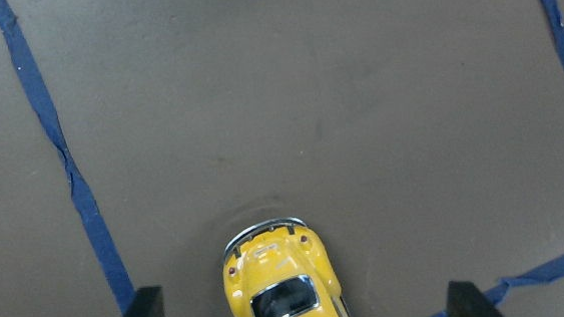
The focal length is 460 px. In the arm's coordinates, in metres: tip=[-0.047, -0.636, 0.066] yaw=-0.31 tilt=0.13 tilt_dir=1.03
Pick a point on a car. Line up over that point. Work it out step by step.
Car: at (282, 287)
Spot straight below the gripper: (295, 272)
Offset right in the image ≈ -0.006 m
Offset up in the image ≈ -0.005 m
Image right, in the arm's axes = (cos(yaw), sin(yaw)) = (cos(-0.31), sin(-0.31)) = (0.952, -0.305)
Image up, in the arm's axes = (-sin(yaw), cos(yaw)) = (0.305, 0.952)
Move = offset right × image right + offset up × image up = -0.006 × (0.952, -0.305) + (-0.005) × (0.305, 0.952) = (-0.007, -0.003) m
Target = tip + move = (-0.047, -0.636) + (-0.007, -0.003) = (-0.054, -0.639) m
Distance to move = √((-0.007)² + (-0.003)²) = 0.008 m
Lined up before the move (within 0.02 m)? 0.008 < 0.02, so yes
